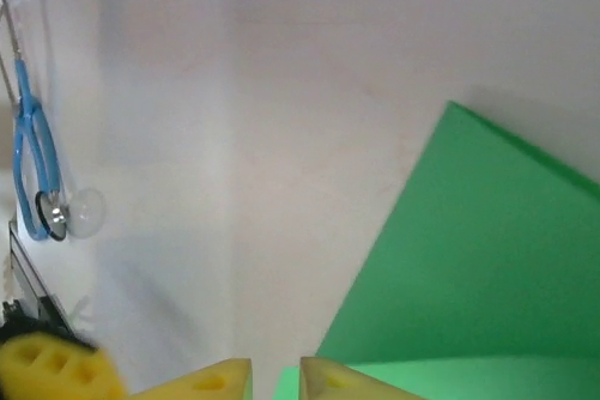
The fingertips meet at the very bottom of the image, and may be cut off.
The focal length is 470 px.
where's the green paper @ (511, 273) from the tool tip, lateral vertical and depth
Should be 5.4 cm right, 1.2 cm up and 2.1 cm forward.
